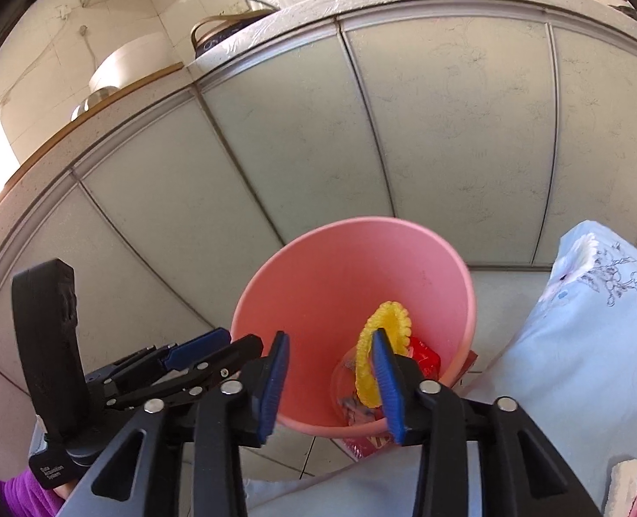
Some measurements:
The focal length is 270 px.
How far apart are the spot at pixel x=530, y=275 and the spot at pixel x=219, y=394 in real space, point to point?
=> Roughly 33.2 inches
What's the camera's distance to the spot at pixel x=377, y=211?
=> Roughly 26.0 inches
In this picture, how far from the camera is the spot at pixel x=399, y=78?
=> Roughly 15.6 inches
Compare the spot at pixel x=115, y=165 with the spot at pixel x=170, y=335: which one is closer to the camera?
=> The spot at pixel x=115, y=165
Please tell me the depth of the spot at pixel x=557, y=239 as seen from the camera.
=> Roughly 19.2 inches
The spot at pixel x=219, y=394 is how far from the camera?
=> Roughly 2.8 inches
